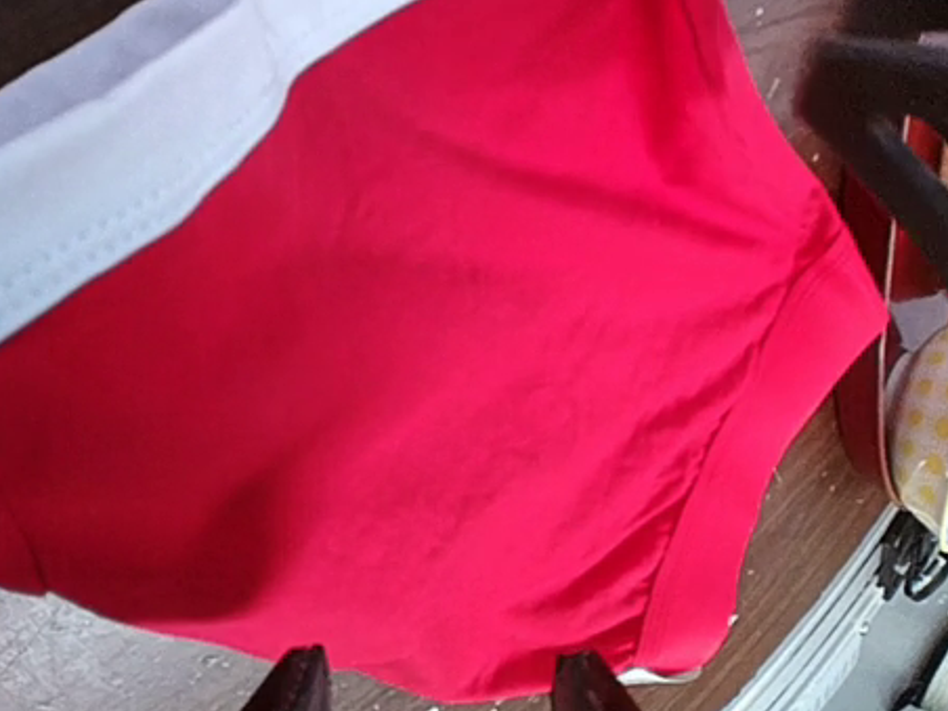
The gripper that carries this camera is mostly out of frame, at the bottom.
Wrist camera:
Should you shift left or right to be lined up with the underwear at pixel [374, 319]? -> left
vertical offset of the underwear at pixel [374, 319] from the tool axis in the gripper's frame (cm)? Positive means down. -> -3.5
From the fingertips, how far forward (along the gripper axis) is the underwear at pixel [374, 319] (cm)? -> 4.8
